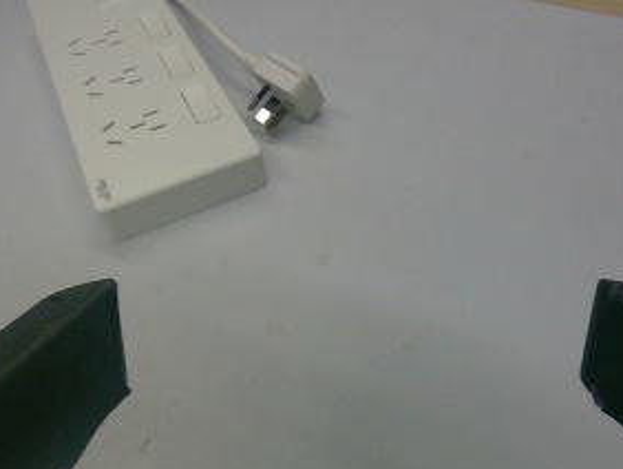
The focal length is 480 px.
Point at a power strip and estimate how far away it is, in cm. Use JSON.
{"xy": [169, 151], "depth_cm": 24.3}
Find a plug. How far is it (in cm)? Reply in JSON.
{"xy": [288, 94], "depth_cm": 26.1}
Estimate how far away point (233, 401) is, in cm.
19.6
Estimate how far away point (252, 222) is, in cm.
24.8
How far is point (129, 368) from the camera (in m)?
0.205
